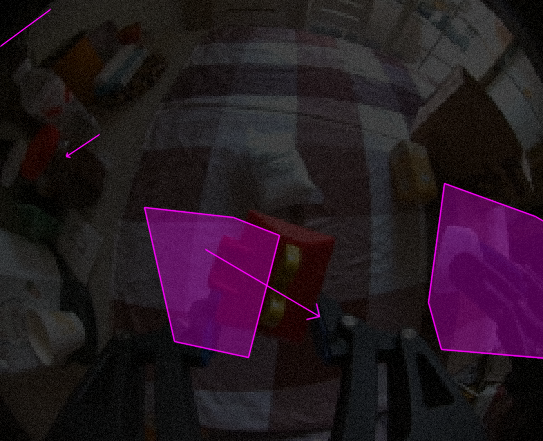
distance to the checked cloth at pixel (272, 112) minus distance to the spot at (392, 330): 5.7 cm
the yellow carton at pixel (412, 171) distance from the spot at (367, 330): 24.3 cm
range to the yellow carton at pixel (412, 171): 21.9 cm
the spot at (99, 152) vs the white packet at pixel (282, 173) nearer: the white packet at pixel (282, 173)
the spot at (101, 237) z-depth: 21.9 cm
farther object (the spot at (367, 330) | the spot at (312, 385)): the spot at (312, 385)
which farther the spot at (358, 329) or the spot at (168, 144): the spot at (168, 144)
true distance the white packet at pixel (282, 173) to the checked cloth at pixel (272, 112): 12.7 cm
